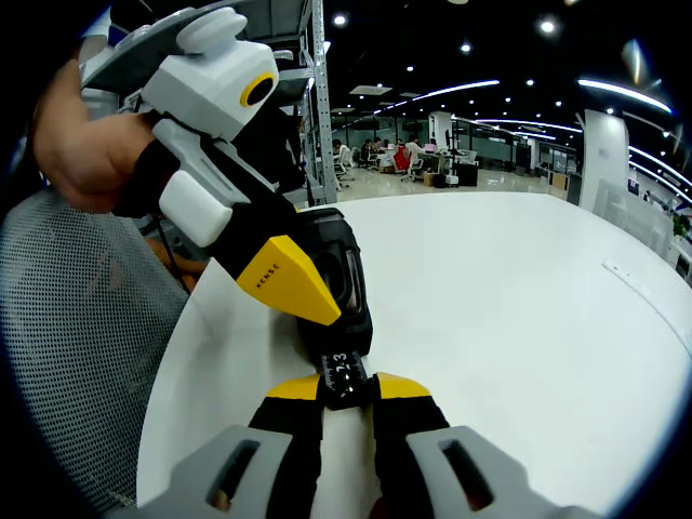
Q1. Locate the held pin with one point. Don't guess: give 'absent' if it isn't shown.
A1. absent

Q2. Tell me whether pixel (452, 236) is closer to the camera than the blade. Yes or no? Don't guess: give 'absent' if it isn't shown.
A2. no

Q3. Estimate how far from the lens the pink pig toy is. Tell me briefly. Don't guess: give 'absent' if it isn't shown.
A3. absent

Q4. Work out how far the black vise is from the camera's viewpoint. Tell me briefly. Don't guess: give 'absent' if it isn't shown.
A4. absent

